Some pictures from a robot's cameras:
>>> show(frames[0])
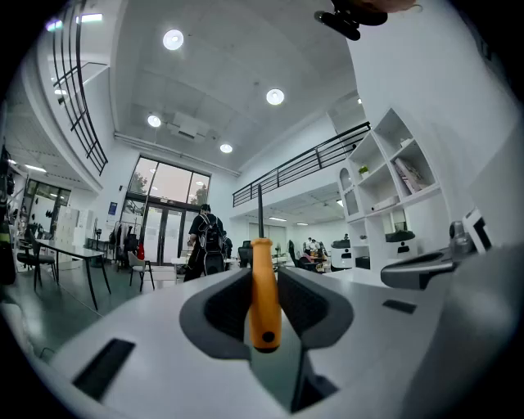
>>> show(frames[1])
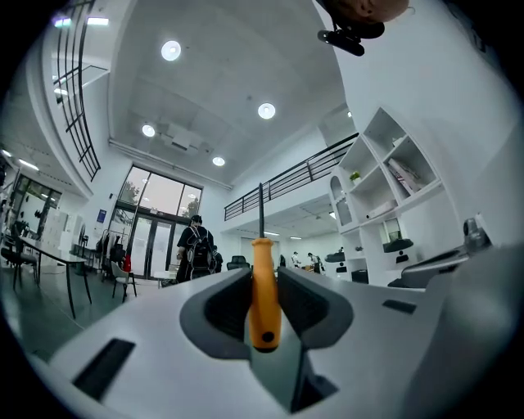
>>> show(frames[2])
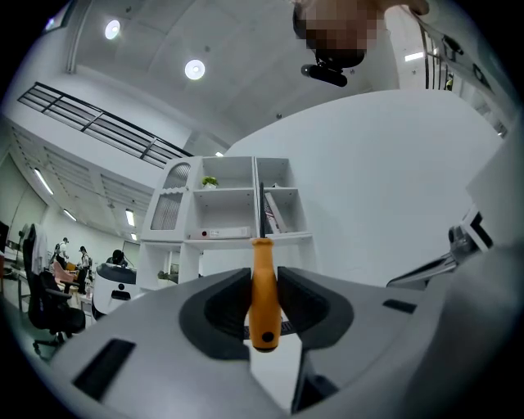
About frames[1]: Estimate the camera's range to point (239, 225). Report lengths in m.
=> 4.85 m
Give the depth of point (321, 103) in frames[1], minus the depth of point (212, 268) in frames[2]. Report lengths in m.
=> 1.50 m
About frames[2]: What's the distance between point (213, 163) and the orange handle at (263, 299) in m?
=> 1.01 m
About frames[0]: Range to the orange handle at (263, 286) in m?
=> 0.10 m
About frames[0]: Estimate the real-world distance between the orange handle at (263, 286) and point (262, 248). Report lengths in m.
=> 0.04 m
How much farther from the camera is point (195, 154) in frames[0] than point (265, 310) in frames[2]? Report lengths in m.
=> 5.04 m
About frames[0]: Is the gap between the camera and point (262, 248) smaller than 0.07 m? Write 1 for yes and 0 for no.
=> 0
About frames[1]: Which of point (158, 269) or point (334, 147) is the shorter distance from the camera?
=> point (334, 147)
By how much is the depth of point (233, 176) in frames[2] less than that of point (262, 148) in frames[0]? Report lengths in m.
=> 4.21 m
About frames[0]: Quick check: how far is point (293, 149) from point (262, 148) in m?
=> 1.79 m
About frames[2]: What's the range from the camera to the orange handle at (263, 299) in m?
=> 0.10 m
